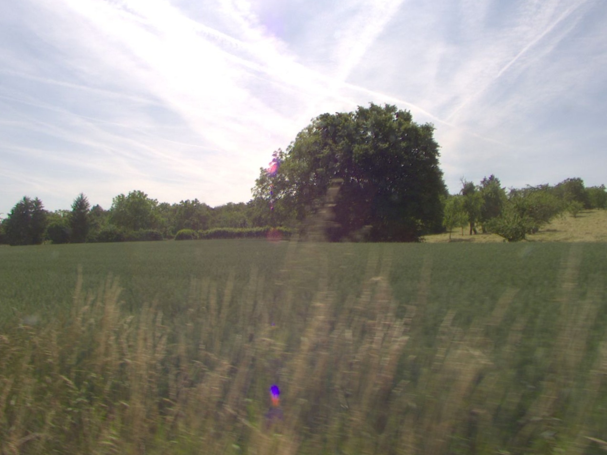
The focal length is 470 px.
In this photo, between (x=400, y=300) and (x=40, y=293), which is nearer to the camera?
(x=400, y=300)

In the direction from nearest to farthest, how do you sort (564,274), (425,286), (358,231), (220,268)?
(425,286) → (564,274) → (220,268) → (358,231)

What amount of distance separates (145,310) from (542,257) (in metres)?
8.99

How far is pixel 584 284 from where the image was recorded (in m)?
7.04

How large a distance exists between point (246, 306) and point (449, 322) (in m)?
2.17

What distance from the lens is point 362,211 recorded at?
41.2 metres

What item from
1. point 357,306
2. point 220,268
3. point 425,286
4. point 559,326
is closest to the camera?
point 559,326

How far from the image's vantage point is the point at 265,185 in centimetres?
5368

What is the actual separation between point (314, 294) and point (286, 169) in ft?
138

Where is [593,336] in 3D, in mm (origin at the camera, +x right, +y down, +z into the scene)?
(2158, 784, 3655)

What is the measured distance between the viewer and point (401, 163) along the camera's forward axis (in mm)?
41840

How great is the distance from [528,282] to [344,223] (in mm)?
35799

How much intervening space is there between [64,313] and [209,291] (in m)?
1.76

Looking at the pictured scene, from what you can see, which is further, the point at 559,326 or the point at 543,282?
the point at 543,282

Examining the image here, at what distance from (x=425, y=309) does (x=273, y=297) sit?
181 cm

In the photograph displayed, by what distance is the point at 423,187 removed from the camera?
135 feet

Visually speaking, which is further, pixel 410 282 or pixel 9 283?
pixel 9 283

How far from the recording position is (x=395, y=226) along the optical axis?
44.4 meters

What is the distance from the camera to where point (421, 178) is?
134 ft

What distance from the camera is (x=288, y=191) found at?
51.8 m

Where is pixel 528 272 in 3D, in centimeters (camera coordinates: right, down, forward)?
(375, 73, 814)

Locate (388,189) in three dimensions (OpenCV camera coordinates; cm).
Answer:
(722, -313, 4084)

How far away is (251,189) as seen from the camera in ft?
179
